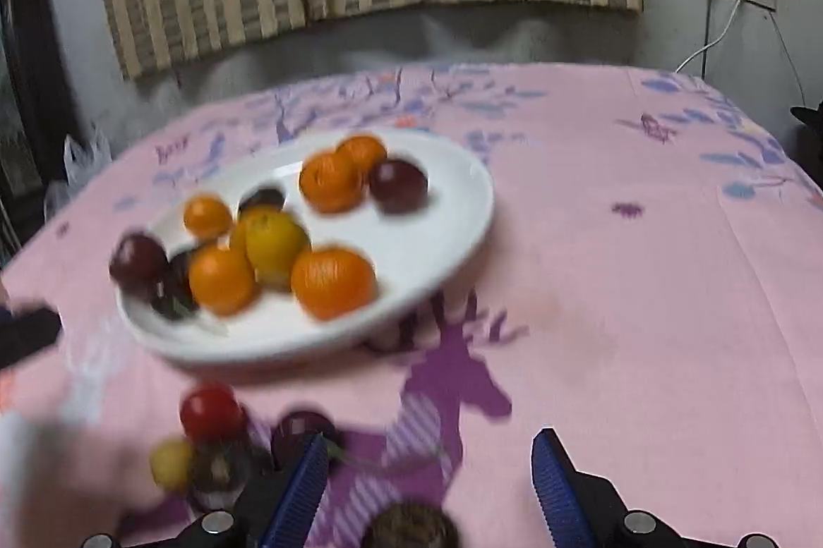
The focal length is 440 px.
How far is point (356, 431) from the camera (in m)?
0.18
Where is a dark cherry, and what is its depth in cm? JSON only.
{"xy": [399, 186], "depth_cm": 26.9}
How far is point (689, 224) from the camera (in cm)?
25.4
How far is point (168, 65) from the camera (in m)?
0.88
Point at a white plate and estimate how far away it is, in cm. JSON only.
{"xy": [418, 250], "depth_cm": 25.9}
